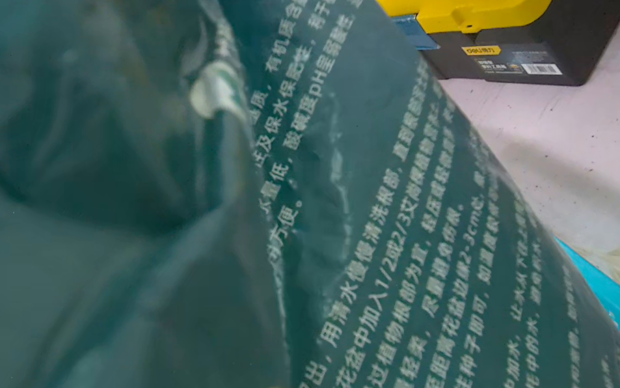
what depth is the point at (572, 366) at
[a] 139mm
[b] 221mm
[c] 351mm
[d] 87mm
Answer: [a] 139mm
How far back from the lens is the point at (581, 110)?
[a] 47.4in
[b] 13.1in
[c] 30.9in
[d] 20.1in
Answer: [d] 20.1in
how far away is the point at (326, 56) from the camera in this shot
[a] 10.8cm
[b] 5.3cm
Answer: [a] 10.8cm
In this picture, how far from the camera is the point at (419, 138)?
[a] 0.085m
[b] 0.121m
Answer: [b] 0.121m
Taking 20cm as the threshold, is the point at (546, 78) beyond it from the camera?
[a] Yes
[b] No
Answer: [a] Yes
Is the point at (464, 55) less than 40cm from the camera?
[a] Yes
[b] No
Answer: [b] No
